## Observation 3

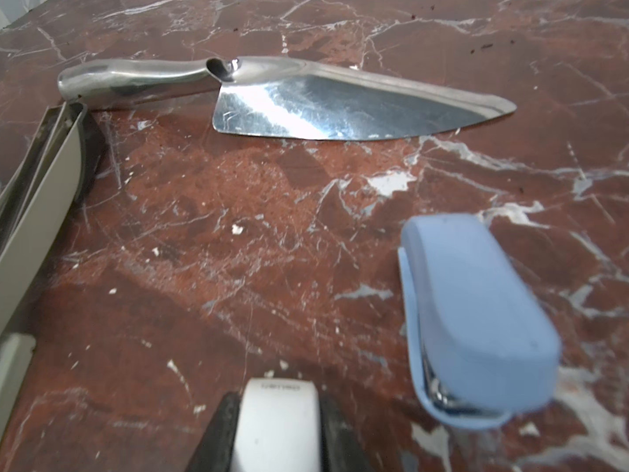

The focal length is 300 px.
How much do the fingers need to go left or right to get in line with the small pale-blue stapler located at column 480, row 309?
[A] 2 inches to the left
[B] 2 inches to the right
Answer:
[B]
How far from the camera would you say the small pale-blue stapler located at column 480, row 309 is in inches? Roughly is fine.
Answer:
3 inches.
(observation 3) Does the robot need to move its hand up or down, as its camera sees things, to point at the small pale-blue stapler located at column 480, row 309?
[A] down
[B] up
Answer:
[B]
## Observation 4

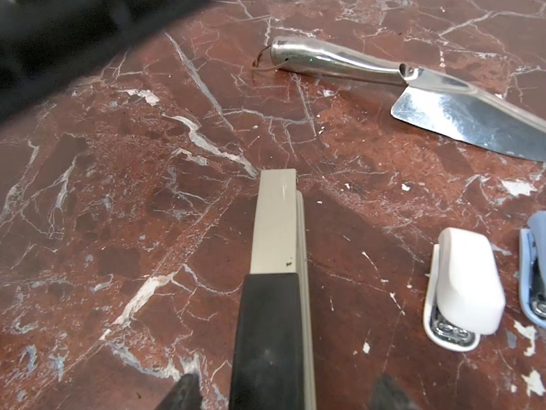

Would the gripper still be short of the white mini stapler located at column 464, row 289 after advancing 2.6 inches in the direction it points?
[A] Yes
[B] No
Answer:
[B]
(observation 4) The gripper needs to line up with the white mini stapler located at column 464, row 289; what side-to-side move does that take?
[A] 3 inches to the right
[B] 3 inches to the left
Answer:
[A]
